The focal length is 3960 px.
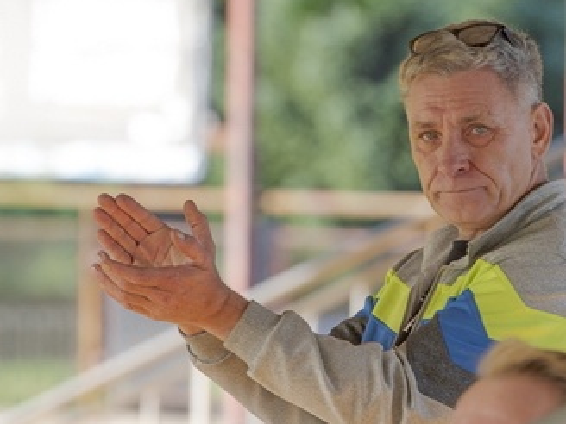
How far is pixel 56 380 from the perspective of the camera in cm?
3371

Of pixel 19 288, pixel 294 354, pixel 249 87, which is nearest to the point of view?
pixel 294 354

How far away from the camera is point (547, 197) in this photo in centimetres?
556

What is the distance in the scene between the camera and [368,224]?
4488 centimetres

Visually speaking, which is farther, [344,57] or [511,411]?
[344,57]

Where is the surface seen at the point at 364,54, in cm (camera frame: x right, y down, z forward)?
(106, -205, 5149)

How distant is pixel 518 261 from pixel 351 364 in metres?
0.28

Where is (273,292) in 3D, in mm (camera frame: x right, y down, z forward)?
(-36, 304, 15038)

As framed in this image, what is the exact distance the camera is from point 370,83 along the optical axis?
169ft

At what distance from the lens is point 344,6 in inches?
2012

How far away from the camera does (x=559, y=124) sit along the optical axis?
1941 inches

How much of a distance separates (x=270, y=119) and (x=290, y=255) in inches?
955

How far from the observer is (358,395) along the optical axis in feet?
16.9

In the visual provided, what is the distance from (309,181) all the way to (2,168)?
29799 millimetres

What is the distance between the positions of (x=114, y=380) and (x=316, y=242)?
15805mm

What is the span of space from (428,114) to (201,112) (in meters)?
16.2

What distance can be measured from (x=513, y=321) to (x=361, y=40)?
46.1 m

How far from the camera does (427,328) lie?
5277 millimetres

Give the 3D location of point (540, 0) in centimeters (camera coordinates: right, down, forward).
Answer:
(327, -268, 5030)

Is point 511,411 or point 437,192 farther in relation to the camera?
point 437,192

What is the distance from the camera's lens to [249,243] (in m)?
20.2

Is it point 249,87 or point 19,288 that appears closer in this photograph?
point 249,87

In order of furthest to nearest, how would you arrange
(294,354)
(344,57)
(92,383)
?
1. (344,57)
2. (92,383)
3. (294,354)
